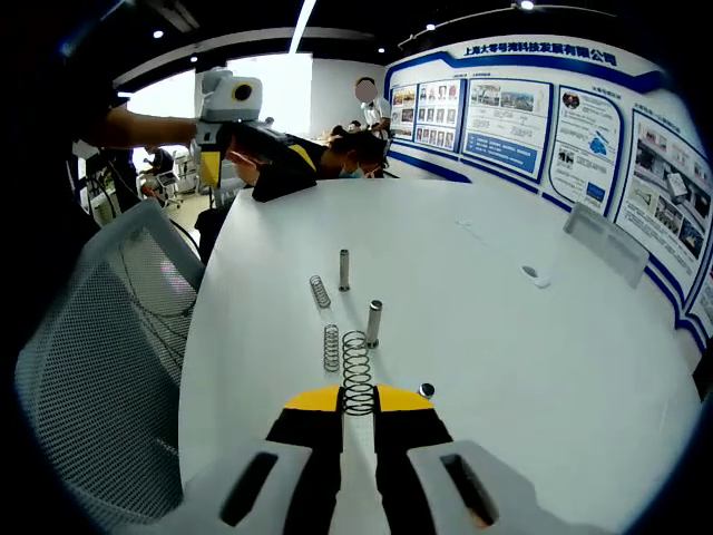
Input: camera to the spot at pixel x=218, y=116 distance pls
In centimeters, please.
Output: Maybe 19.6 centimeters.
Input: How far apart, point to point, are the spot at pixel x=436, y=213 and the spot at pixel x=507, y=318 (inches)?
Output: I'd say 15.5 inches.
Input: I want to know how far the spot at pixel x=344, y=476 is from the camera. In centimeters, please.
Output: About 13.4 centimeters from the camera.
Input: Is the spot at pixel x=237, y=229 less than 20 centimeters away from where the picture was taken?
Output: No.
